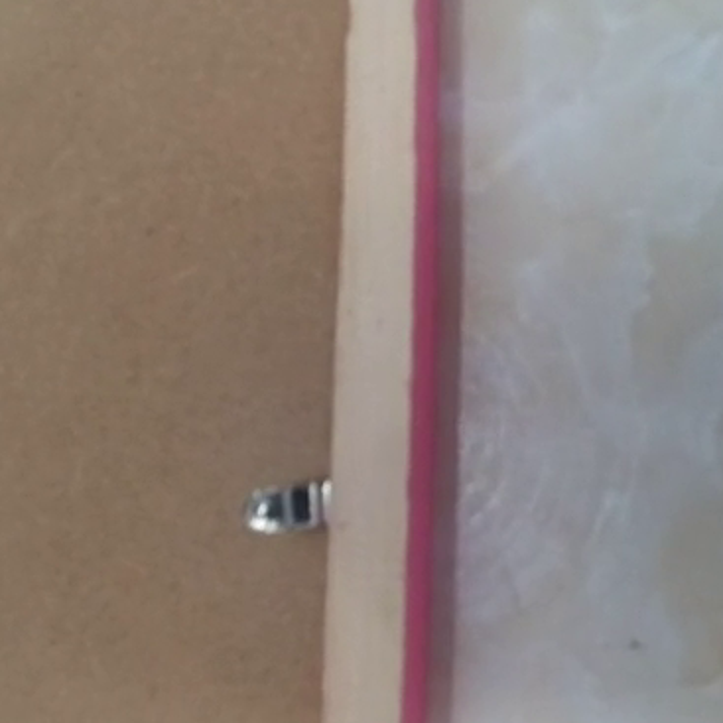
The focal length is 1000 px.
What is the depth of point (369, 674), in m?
0.18
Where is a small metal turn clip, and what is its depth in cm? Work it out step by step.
Location: (288, 509)
Edges: (246, 516), (327, 502)
Apparent size = √((327 − 246)² + (516 − 502)²) = 82 px
Actual size ≈ 1.6 cm
Distance = focal length × actual size ÷ apparent size = 1000 × 1.6 ÷ 82 = 19.5 cm
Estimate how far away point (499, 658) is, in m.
0.18
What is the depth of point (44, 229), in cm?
22.4
